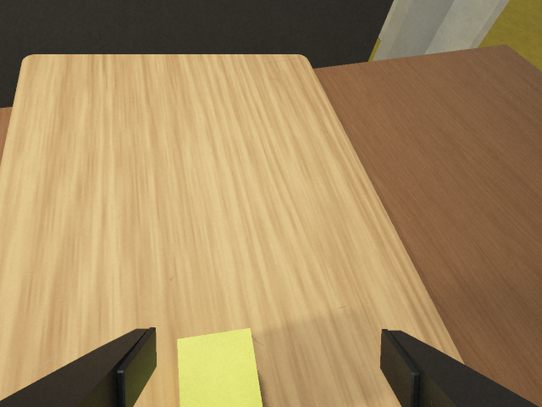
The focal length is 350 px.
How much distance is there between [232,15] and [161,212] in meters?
0.443

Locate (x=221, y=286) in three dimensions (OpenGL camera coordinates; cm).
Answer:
(-3.2, -5.3, -22.6)

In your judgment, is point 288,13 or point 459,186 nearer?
point 459,186

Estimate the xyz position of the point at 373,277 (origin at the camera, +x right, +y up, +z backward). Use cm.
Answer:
(7.2, -5.2, -24.7)

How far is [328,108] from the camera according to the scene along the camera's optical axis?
34.7cm

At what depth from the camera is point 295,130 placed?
0.322 meters

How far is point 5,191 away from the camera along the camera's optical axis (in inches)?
9.45

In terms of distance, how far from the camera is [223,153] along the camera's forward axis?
29.1 cm

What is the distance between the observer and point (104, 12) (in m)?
0.490

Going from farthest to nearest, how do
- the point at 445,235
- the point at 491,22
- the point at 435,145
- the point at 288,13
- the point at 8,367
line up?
the point at 491,22
the point at 288,13
the point at 435,145
the point at 445,235
the point at 8,367

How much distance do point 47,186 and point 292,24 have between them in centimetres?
52.4

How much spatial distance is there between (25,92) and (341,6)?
545 mm

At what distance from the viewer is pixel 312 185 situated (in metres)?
0.287

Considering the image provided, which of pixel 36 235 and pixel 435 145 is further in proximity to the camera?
pixel 435 145

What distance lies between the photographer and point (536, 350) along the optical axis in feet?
0.779

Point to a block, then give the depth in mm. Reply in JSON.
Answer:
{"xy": [218, 370], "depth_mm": 164}

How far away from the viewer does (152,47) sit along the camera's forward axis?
55.7 centimetres

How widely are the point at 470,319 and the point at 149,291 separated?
0.703ft
